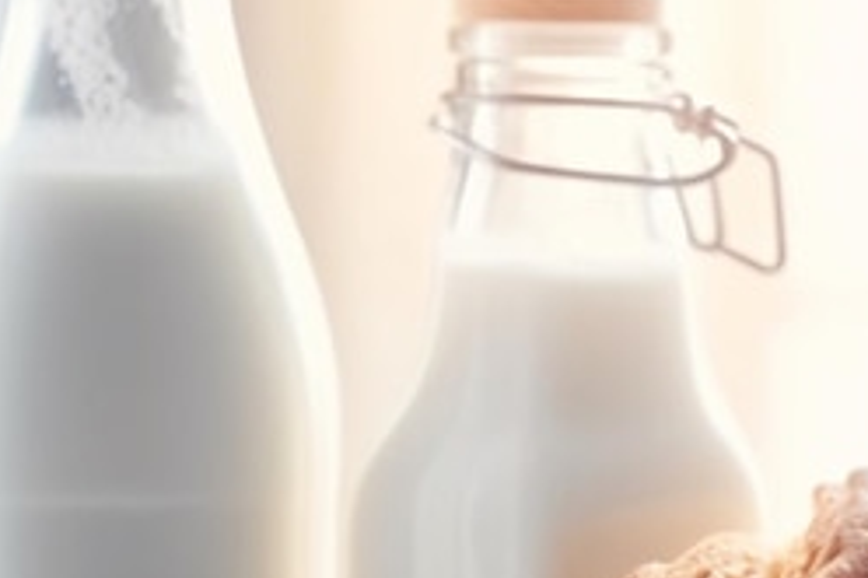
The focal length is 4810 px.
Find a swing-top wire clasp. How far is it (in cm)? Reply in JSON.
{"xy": [670, 176], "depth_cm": 91.8}
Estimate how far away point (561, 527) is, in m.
0.894
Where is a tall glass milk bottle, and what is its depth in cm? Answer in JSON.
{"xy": [99, 555], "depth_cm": 89.0}
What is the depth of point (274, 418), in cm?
90.3
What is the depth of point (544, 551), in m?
0.894
